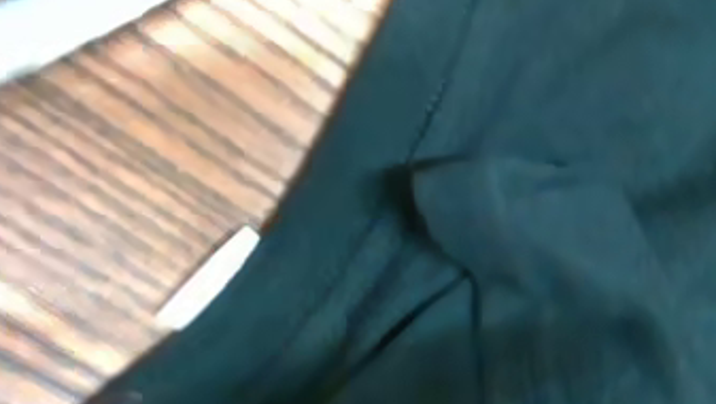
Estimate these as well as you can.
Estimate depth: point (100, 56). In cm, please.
16.4 centimeters.
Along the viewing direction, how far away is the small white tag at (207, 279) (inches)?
6.4 inches.
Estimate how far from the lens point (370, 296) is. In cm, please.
16.4 centimeters.
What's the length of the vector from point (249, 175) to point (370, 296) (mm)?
39 millimeters.
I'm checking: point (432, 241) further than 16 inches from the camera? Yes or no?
No.
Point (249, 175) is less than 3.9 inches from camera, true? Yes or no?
No.
